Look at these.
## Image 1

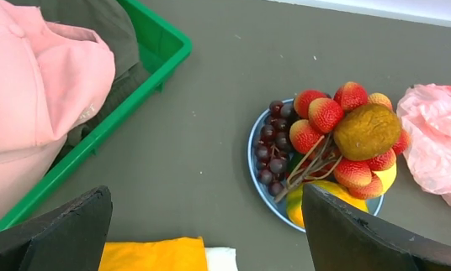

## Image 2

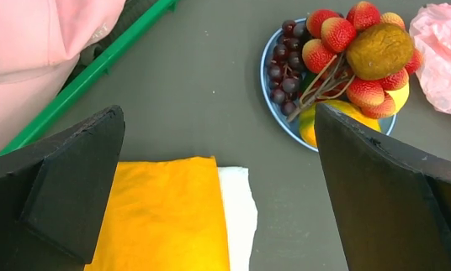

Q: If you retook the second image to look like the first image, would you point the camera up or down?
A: up
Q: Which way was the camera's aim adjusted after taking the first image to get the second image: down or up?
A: down
